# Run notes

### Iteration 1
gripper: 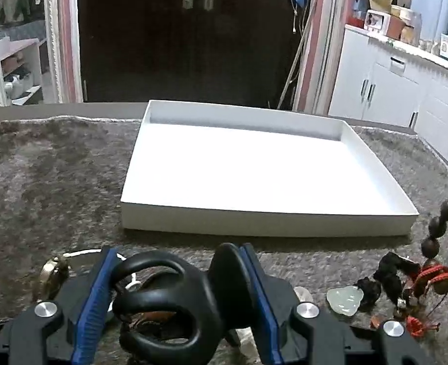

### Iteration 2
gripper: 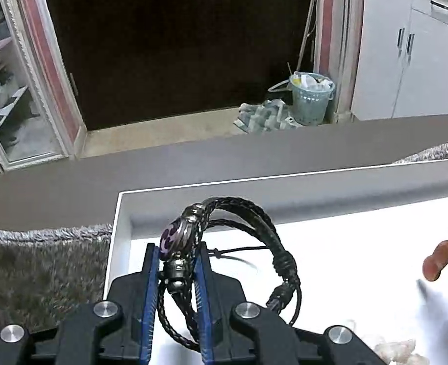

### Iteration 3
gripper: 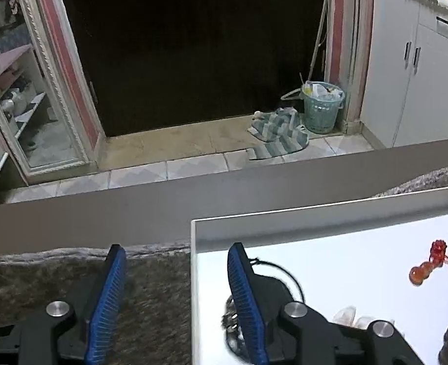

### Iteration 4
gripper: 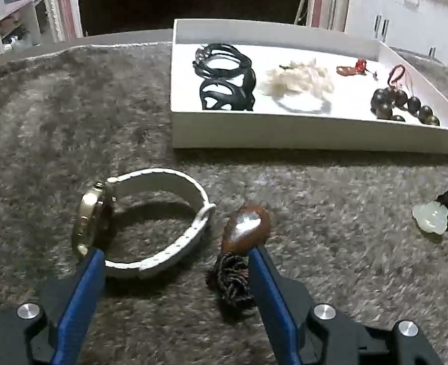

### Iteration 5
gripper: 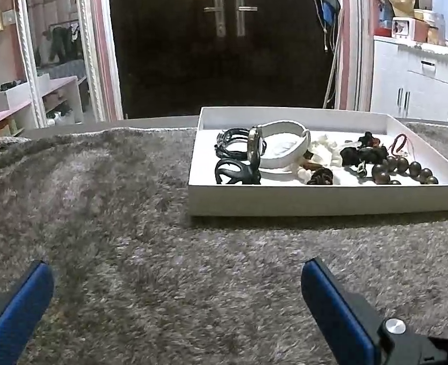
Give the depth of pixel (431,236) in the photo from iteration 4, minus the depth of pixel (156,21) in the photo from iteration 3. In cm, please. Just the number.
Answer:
-121.1
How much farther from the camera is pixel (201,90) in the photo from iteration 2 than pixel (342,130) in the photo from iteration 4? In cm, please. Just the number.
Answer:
147.8
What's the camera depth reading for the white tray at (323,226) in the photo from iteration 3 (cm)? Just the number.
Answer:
29.4
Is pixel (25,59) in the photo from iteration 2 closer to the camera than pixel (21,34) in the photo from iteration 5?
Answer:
Yes
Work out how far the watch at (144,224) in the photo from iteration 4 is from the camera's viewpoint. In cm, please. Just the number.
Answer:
17.8
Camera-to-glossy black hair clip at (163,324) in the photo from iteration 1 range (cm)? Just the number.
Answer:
9.2
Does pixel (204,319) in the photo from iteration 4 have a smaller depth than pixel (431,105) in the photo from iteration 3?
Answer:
Yes
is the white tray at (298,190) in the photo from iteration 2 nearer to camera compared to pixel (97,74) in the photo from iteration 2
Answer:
Yes
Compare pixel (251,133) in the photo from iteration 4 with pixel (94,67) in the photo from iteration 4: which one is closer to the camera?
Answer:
pixel (251,133) in the photo from iteration 4
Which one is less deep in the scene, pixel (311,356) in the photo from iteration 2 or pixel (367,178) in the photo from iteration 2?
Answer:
pixel (311,356) in the photo from iteration 2
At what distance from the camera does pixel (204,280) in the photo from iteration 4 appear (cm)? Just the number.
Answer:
15.6
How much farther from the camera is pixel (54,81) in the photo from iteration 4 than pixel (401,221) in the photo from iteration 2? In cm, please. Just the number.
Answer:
8.6
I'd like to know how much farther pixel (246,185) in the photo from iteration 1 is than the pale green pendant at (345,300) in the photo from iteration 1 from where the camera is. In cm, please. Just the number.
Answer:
12.3
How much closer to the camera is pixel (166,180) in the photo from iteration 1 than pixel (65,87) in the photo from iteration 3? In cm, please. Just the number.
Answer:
90.6
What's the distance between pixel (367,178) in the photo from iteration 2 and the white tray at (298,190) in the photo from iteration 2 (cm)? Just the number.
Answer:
5.7
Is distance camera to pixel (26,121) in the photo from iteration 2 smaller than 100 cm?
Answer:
No
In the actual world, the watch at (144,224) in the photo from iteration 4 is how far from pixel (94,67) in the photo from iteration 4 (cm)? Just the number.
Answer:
24.3
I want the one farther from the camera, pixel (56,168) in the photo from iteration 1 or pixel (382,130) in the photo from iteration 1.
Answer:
pixel (382,130) in the photo from iteration 1
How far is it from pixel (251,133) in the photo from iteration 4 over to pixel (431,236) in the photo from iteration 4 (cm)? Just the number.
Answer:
16.2
